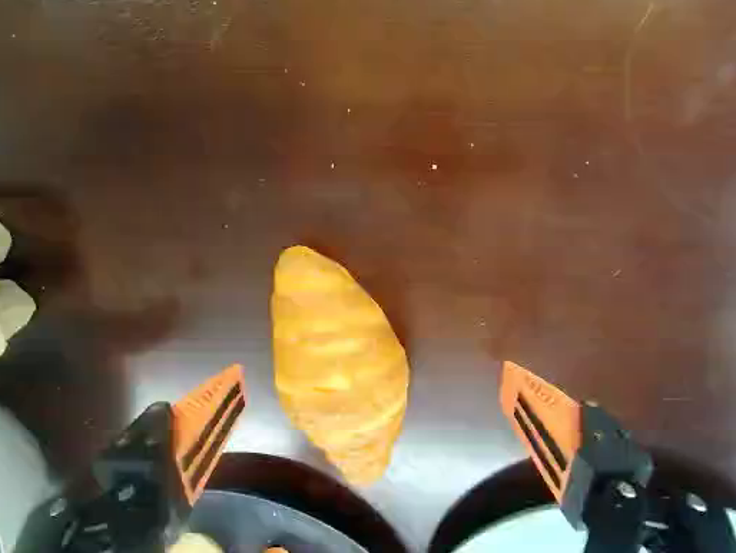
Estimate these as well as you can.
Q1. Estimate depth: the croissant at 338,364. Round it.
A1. The camera is 0.15 meters from the croissant at 338,364.

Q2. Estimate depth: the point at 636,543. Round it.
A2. The camera is 0.08 meters from the point at 636,543.

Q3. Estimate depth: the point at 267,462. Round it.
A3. The camera is 0.23 meters from the point at 267,462.

